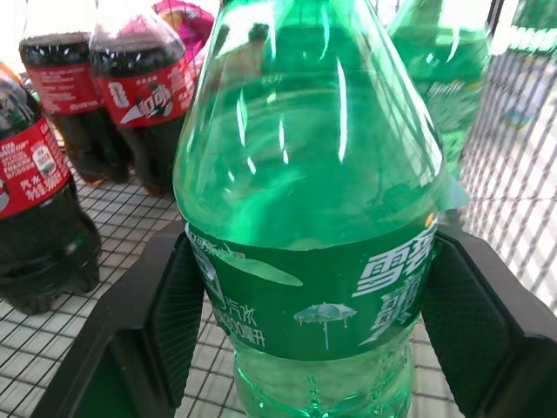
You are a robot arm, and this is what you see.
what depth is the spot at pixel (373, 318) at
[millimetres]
67 millimetres
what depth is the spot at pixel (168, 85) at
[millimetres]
228 millimetres
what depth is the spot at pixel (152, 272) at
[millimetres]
67 millimetres
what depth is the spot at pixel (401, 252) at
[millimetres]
61 millimetres
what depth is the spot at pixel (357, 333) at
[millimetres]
68 millimetres
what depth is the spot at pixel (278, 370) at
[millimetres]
82 millimetres
